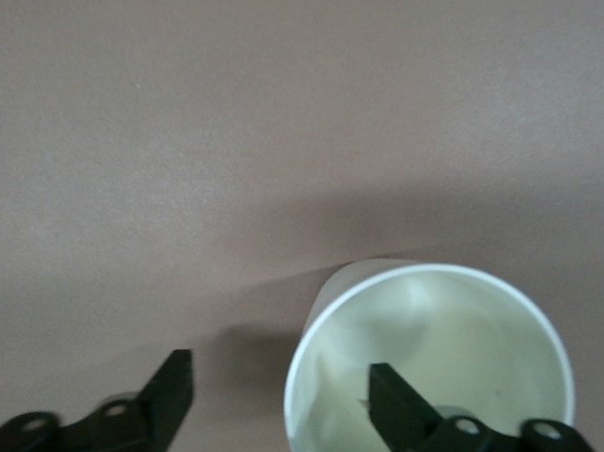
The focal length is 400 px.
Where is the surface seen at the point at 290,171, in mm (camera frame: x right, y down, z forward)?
(-5, -25, 184)

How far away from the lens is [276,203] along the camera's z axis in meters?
0.185

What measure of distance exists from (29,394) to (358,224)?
6.92 inches

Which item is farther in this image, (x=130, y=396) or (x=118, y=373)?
(x=118, y=373)

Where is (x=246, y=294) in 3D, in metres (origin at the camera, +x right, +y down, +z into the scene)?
(-0.026, 0.032, 0.187)

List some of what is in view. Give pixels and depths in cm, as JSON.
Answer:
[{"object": "white cup", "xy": [428, 364], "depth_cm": 17.6}]

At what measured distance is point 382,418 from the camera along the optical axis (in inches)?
5.21

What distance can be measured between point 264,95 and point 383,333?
123 mm

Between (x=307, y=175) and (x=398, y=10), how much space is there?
0.085 m

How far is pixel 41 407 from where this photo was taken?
0.190m

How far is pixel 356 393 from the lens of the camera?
0.173m

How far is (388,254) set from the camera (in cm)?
18.6

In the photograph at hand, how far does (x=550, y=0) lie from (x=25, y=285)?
276 mm

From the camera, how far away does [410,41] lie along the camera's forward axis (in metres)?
0.181

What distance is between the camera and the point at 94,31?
18.1 cm

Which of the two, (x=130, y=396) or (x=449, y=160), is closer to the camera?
(x=130, y=396)

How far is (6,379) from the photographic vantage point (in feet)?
0.621

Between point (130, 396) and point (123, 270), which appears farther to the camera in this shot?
point (123, 270)
